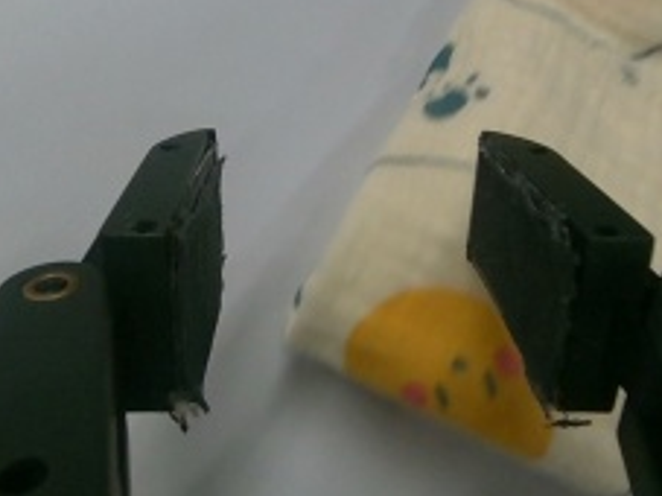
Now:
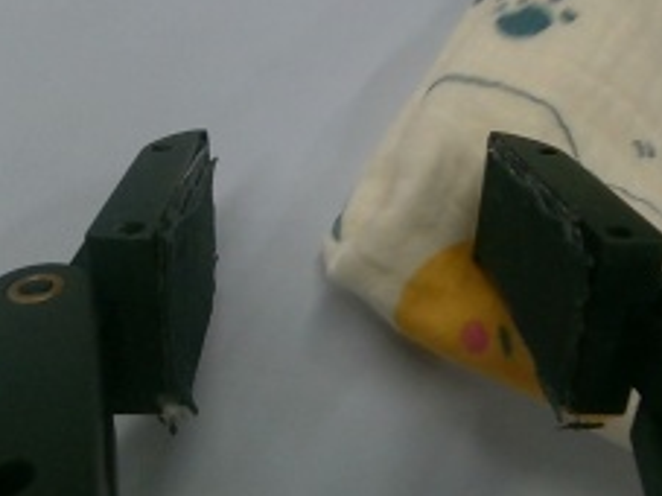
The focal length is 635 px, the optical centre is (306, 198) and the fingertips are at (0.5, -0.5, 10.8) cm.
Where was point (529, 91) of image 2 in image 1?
[451, 163]
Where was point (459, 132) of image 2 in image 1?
[394, 205]
